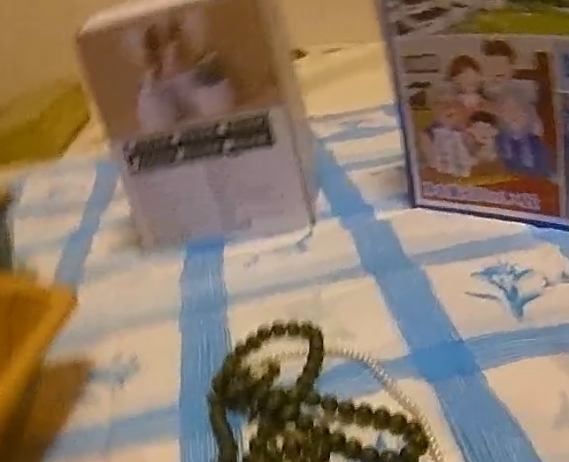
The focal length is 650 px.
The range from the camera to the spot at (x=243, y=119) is 0.46 m.
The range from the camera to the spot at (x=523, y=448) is 0.24 m.
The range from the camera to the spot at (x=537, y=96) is 0.40 m.
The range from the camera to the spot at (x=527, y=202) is 0.43 m.
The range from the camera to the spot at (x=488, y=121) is 0.43 m.
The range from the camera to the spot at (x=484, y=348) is 0.31 m.
